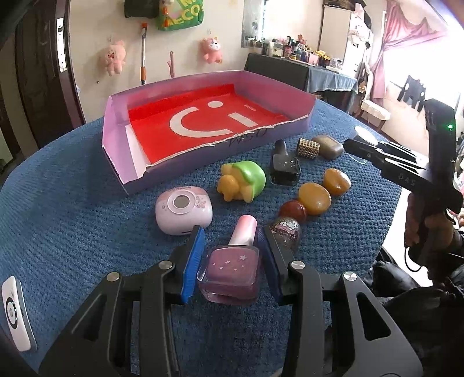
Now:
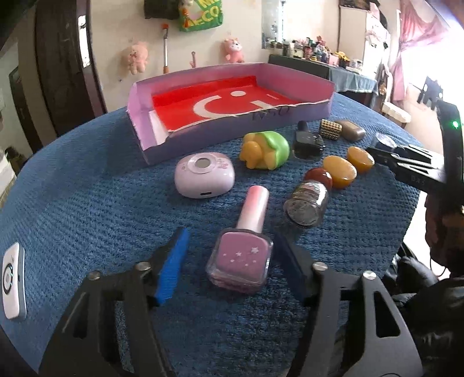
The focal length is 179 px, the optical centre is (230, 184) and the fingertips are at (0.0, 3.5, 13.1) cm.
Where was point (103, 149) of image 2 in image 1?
[82, 171]
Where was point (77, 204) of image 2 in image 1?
[64, 237]
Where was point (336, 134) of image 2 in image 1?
[314, 154]
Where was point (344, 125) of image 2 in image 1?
[322, 143]
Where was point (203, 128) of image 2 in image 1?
[180, 160]
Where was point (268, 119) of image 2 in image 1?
[246, 142]
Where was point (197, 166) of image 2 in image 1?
[177, 206]
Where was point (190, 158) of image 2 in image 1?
[169, 195]
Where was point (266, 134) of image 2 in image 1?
[242, 165]
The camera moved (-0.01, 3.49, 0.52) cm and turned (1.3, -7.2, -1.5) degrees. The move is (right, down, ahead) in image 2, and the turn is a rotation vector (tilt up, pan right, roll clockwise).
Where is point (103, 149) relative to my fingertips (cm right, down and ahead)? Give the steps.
Match in image 1: (82, 171)
Lens distortion: too large to triangulate
Estimated depth ≈ 22.4 cm
Right of the camera ≈ -19.7 cm
Down from the camera ≈ -5.5 cm
From the fingertips = (right, down, depth) - fingertips = (-19.7, -5.5, 22.4) - (0.0, 3.5, 13.1) = (-19.7, -9.0, 9.3) cm
Between the fingers? no
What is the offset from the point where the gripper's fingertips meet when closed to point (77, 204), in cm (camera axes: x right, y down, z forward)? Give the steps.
Match in image 1: (64, 237)
Lens distortion: too large to triangulate
Estimated depth ≈ 14.4 cm
Right of the camera ≈ -17.0 cm
Down from the camera ≈ 2.2 cm
From the fingertips = (right, down, depth) - fingertips = (-17.0, 2.2, 14.4) - (0.0, 3.5, 13.1) = (-17.0, -1.3, 1.3) cm
Between the fingers? no
